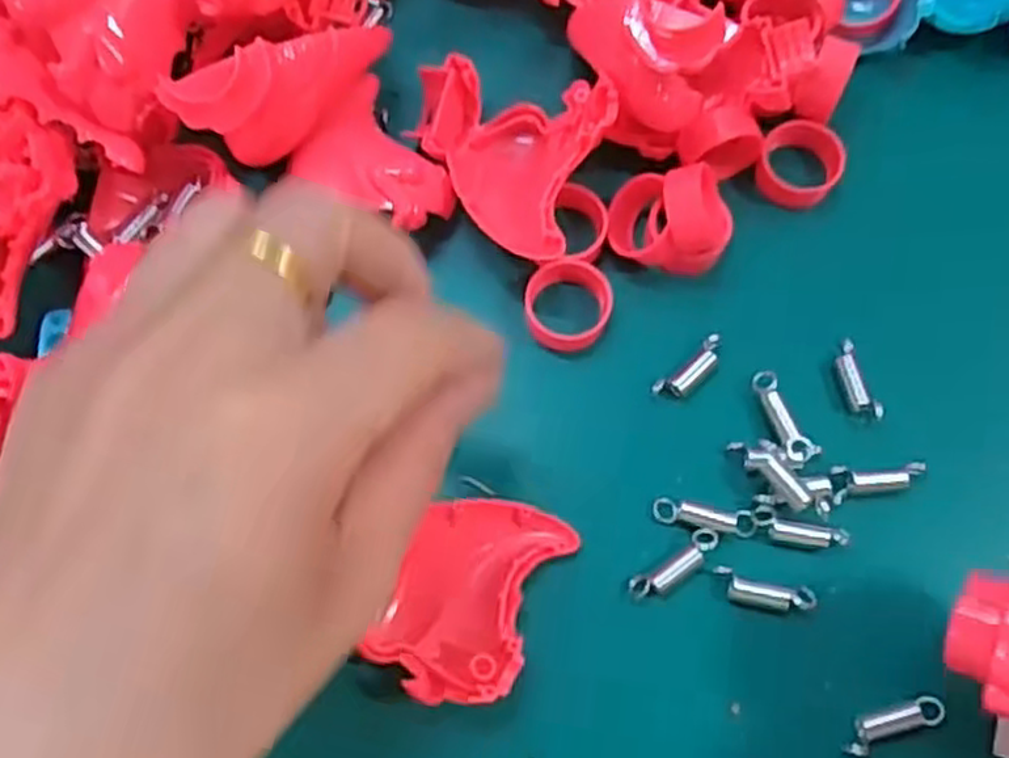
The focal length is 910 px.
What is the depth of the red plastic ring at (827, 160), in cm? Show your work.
Edge pixels: (756, 163), (846, 163)
True size ≈ 2.8 cm
Apparent size = 846 - 756 = 90 px
Distance = focal length * true size / apparent size = 910 * 2.8 / 90 = 28.3 cm
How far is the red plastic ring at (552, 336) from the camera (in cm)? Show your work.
Edge pixels: (567, 258), (567, 353)
True size ≈ 2.9 cm
Apparent size = 353 - 258 = 95 px
Distance = focal length * true size / apparent size = 910 * 2.9 / 95 = 27.8 cm
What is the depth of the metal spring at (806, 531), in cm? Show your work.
Edge pixels: (753, 515), (847, 544)
True size ≈ 2.7 cm
Apparent size = sqrt((847 - 753)^2 + (544 - 515)^2) = 98 px
Distance = focal length * true size / apparent size = 910 * 2.7 / 98 = 25.1 cm
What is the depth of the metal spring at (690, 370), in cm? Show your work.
Edge pixels: (653, 394), (720, 336)
True size ≈ 2.6 cm
Apparent size = sqrt((720 - 653)^2 + (394 - 336)^2) = 89 px
Distance = focal length * true size / apparent size = 910 * 2.6 / 89 = 26.6 cm
